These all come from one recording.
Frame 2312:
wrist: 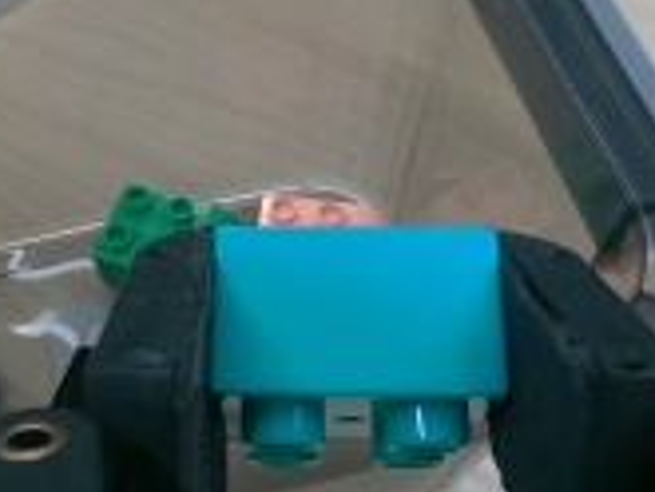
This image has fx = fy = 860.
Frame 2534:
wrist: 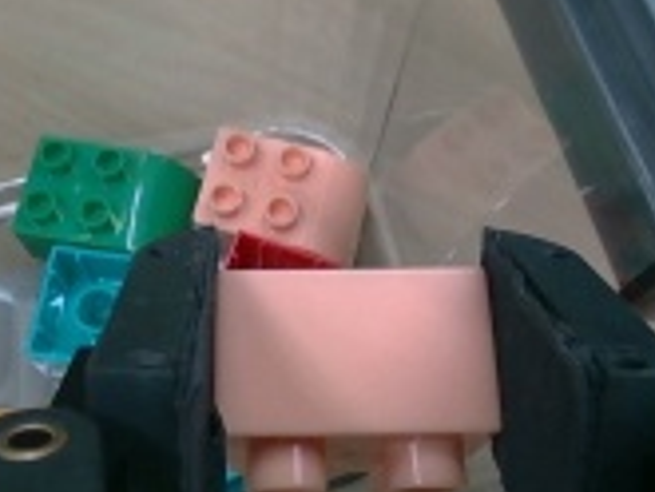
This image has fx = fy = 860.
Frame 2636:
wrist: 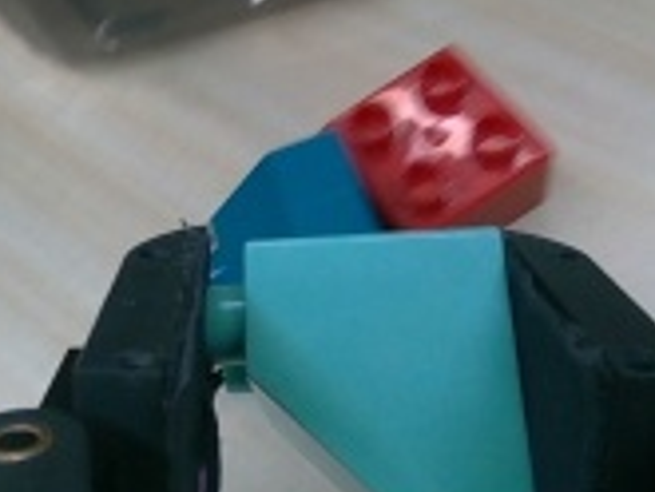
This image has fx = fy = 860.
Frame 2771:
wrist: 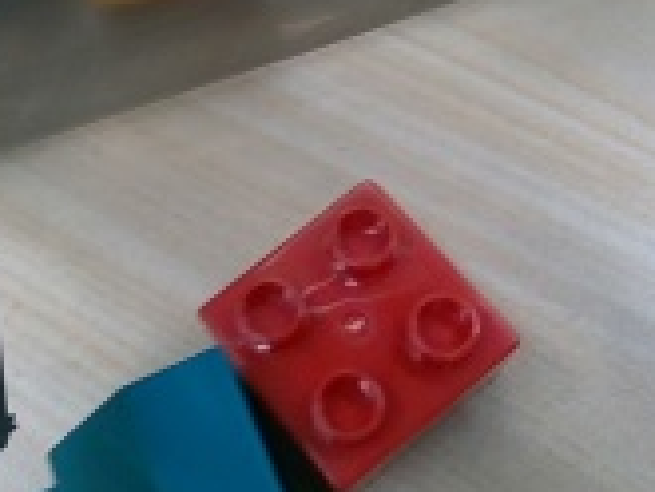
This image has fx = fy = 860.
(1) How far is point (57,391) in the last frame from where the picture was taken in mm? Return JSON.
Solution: {"answer_mm": 134}
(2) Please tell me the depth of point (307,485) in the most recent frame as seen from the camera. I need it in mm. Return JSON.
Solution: {"answer_mm": 126}
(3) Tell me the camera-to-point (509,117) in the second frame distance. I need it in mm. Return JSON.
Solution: {"answer_mm": 174}
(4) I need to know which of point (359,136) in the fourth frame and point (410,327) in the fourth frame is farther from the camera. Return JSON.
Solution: {"answer": "point (359,136) in the fourth frame"}
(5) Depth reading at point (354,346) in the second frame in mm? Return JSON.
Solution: {"answer_mm": 97}
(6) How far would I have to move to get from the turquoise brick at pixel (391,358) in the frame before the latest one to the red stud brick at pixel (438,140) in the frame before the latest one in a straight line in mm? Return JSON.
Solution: {"answer_mm": 79}
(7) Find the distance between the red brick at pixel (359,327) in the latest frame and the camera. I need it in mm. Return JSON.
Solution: {"answer_mm": 116}
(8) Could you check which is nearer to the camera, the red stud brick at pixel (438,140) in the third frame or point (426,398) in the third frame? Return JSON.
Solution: {"answer": "point (426,398) in the third frame"}
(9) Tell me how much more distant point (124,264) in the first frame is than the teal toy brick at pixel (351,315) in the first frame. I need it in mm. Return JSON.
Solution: {"answer_mm": 190}
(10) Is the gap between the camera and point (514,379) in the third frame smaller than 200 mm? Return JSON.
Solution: {"answer": true}
